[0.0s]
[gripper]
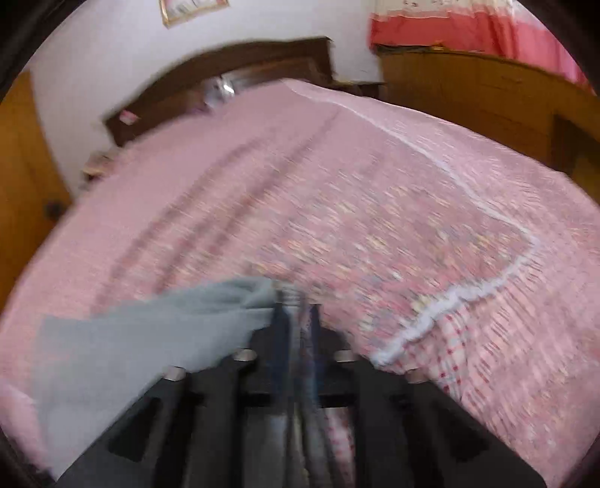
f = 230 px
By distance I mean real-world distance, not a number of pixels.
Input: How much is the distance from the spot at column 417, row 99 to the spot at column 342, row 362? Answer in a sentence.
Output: A string stretched from the spot at column 417, row 99 to the spot at column 342, row 362 would measure 199 centimetres.
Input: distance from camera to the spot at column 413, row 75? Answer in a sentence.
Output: The spot at column 413, row 75 lies at roughly 125 centimetres from the camera.
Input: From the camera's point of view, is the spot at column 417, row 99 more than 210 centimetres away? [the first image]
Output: no
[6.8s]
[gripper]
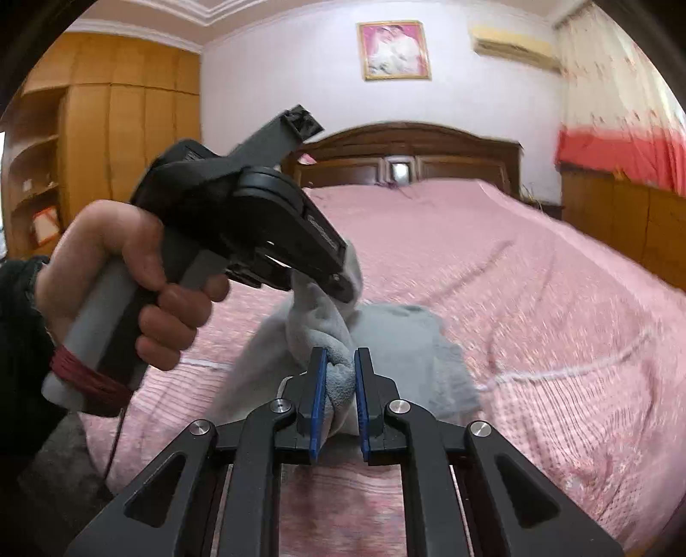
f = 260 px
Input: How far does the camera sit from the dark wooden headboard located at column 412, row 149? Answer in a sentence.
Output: The camera depth at the dark wooden headboard located at column 412, row 149 is 181 centimetres.
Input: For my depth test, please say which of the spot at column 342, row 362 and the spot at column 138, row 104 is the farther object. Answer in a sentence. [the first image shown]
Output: Of the spot at column 342, row 362 and the spot at column 138, row 104, the one with the larger depth is the spot at column 138, row 104.
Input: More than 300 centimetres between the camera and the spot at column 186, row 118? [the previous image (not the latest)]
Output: no
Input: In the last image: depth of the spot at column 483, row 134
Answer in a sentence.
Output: Looking through the camera, the spot at column 483, row 134 is about 168 centimetres away.
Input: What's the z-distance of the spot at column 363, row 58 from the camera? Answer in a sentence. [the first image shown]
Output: The camera is separated from the spot at column 363, row 58 by 149 centimetres.
